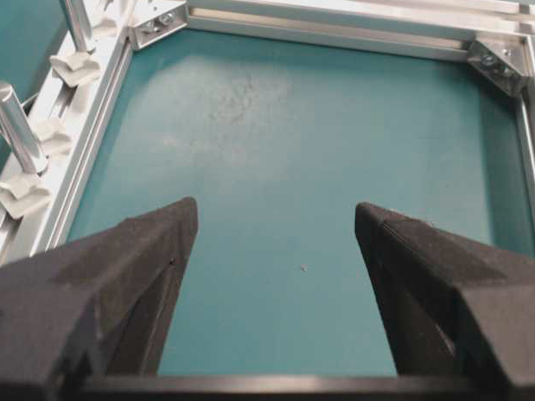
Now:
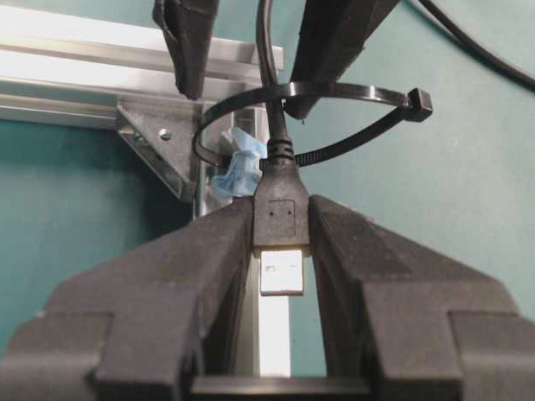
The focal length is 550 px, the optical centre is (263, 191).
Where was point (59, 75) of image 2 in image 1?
[446, 20]
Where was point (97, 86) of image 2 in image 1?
[467, 26]
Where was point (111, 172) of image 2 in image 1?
[464, 83]
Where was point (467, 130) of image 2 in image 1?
out of view
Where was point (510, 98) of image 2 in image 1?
out of view
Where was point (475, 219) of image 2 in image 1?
out of view
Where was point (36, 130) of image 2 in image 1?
[418, 61]
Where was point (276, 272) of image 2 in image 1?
out of view
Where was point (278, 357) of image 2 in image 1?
out of view
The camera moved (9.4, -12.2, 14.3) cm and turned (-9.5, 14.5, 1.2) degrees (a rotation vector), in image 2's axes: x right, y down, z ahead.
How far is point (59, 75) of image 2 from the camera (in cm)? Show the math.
In image 1: (446, 20)
Lens distortion: small
Corrected for the turn = (446, 20) rotated by (9.5, -14.5, -1.2) degrees = (303, -78)
Disparity in x = 303 − 59 = 244 px
Pixels from centre = 303 − 263 = 40 px
Depth = (focal length × move right − pixels from centre × move ahead) ÷ disparity = (550 × 9.4 − 40 × 14.3) ÷ 244 = (5170 − 572) ÷ 244 = 4598 ÷ 244 = 18.8 cm
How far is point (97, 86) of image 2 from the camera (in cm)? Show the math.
In image 1: (467, 26)
Lens distortion: small
Corrected for the turn = (467, 26) rotated by (9.5, -14.5, -1.2) degrees = (323, -69)
Disparity in x = 323 − 97 = 226 px
Pixels from centre = 323 − 263 = 60 px
Depth = (focal length × move right − pixels from centre × move ahead) ÷ disparity = (550 × 9.4 − 60 × 14.3) ÷ 226 = (5170 − 858) ÷ 226 = 4312 ÷ 226 = 19.1 cm
